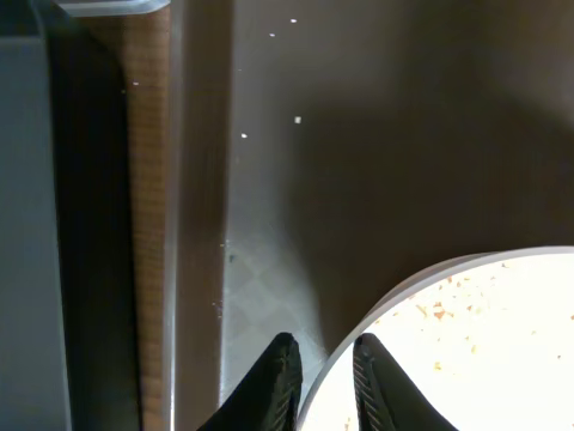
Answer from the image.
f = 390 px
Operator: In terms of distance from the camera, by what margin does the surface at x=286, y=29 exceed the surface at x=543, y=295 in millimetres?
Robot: The difference in camera distance, the surface at x=286, y=29 minus the surface at x=543, y=295, is 20 millimetres.
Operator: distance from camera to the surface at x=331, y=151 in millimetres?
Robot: The surface at x=331, y=151 has a depth from the camera of 127 millimetres.
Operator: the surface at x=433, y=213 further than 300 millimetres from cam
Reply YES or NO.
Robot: NO
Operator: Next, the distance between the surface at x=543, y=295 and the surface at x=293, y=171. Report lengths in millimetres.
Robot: Going straight from the surface at x=543, y=295 to the surface at x=293, y=171 covers 84 millimetres.
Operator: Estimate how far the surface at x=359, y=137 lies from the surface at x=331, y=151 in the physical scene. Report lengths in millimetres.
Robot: The distance from the surface at x=331, y=151 to the surface at x=359, y=137 is 10 millimetres.
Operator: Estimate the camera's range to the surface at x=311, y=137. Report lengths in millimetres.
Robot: The surface at x=311, y=137 sits 127 millimetres from the camera.
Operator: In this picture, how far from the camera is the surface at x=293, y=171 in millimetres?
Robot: Seen from the camera, the surface at x=293, y=171 lies at a depth of 130 millimetres.
